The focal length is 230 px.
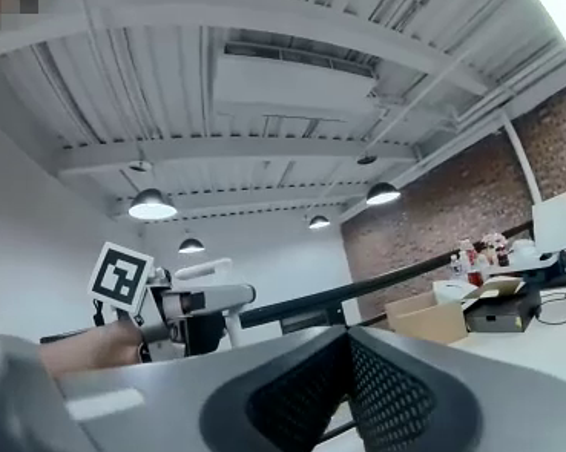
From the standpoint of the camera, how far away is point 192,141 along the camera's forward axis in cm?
295.4

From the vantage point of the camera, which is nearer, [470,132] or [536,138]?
[536,138]

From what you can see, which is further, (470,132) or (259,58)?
(470,132)

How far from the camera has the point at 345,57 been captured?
1.899 m

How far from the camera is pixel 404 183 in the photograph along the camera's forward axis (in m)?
4.267

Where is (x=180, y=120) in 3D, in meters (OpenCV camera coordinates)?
(-1.272, -1.214, 2.624)

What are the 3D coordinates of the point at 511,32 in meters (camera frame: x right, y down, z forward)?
(2.308, -2.146, 1.180)

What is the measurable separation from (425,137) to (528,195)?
2157 millimetres

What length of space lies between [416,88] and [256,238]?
4.748 metres

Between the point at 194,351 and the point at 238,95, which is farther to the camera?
the point at 238,95

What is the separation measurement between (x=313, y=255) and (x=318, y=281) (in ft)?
2.292

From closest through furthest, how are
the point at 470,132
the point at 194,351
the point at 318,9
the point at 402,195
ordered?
1. the point at 194,351
2. the point at 318,9
3. the point at 470,132
4. the point at 402,195

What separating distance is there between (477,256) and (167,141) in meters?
3.494

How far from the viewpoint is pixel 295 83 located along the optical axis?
72.85 inches

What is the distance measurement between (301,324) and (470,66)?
6843 mm

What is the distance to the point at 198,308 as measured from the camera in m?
0.271

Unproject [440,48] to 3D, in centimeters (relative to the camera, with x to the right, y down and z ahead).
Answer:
(155.6, -192.4, 164.4)

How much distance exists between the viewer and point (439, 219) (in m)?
3.487

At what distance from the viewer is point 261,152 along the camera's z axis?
3.110 m

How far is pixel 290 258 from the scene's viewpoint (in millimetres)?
5944

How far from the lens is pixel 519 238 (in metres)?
2.029

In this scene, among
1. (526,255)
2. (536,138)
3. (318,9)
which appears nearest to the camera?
(526,255)

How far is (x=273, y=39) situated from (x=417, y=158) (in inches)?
134.43
